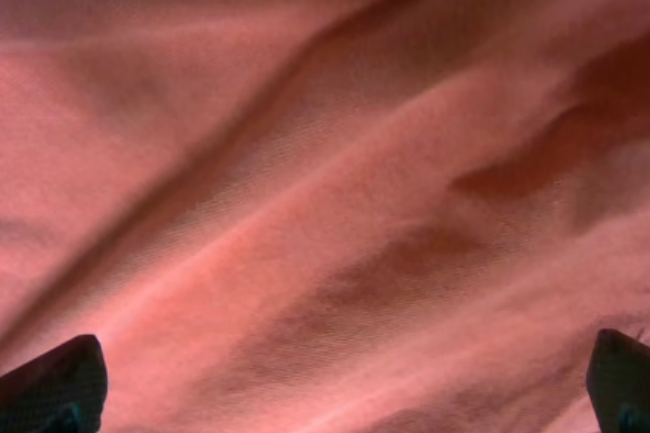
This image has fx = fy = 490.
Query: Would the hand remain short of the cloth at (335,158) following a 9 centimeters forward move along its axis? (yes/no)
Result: no
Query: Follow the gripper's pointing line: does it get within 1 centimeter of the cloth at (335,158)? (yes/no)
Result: no
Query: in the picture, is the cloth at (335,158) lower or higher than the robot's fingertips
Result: higher
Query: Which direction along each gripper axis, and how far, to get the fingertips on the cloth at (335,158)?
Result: left: 0.2 centimeters / up: 2.7 centimeters / forward: 4.7 centimeters
